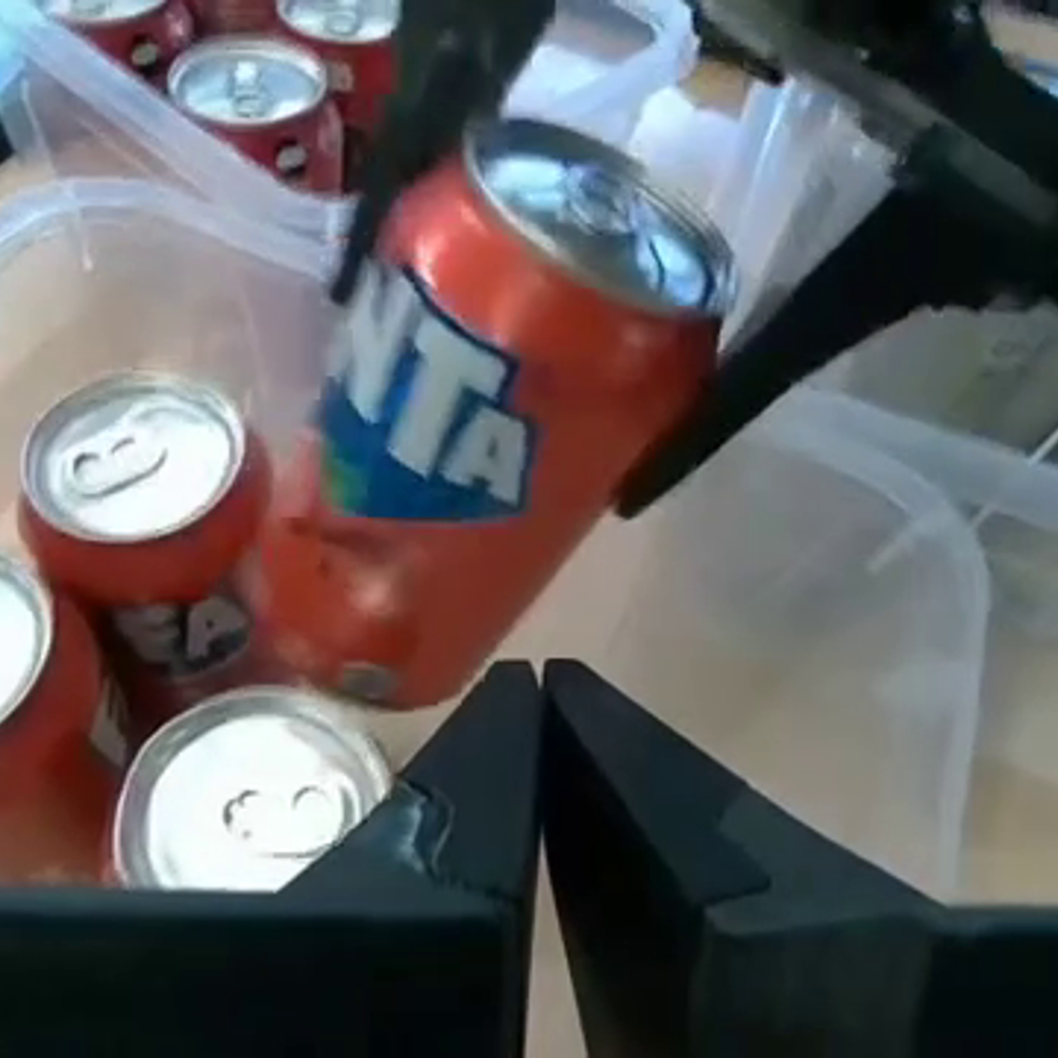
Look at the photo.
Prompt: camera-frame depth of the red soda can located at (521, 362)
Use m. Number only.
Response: 0.151

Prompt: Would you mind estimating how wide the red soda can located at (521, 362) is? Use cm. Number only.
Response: 5.9

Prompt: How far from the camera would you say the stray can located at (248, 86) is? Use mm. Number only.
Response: 337

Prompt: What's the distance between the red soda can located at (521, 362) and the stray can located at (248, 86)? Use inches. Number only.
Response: 9.5

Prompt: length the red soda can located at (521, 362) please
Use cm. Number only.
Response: 11.5

